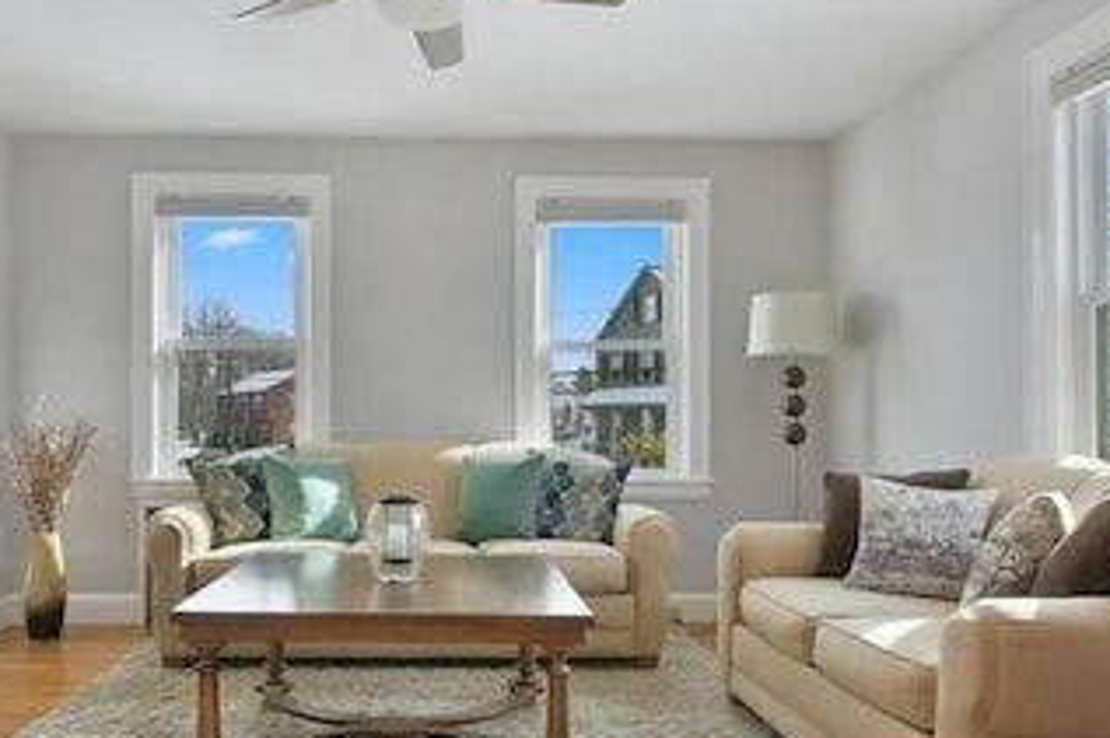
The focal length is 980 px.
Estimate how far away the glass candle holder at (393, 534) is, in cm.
281.1
